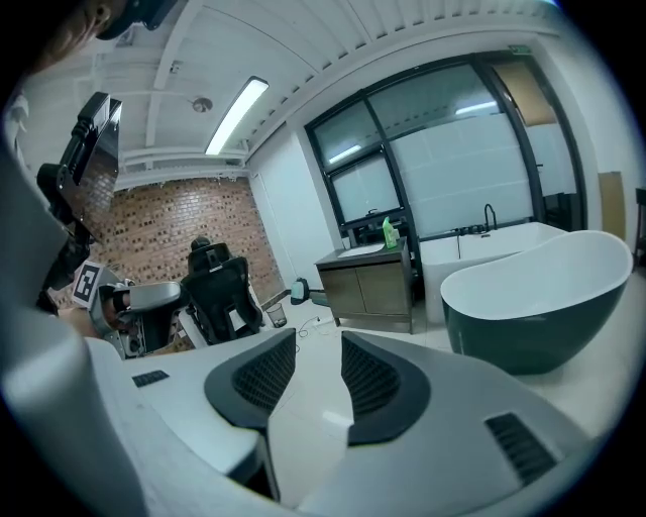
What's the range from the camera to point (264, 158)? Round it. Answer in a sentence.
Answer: The estimated depth of point (264, 158) from the camera is 2.2 m.
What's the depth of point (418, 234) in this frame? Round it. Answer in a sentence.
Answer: The z-distance from the camera to point (418, 234) is 1.7 m.
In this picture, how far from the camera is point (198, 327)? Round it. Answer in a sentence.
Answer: From where the picture was taken, point (198, 327) is about 1.0 m away.
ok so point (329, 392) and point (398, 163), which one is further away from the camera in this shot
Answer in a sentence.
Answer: Of point (329, 392) and point (398, 163), the more remote from the camera is point (398, 163).
